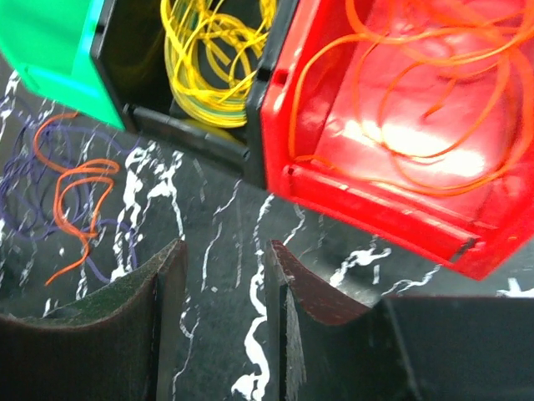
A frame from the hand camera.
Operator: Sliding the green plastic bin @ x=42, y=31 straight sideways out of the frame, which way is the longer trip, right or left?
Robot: right
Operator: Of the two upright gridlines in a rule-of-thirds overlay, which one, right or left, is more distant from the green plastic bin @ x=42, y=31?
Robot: right
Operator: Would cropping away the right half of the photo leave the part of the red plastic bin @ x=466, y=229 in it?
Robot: no
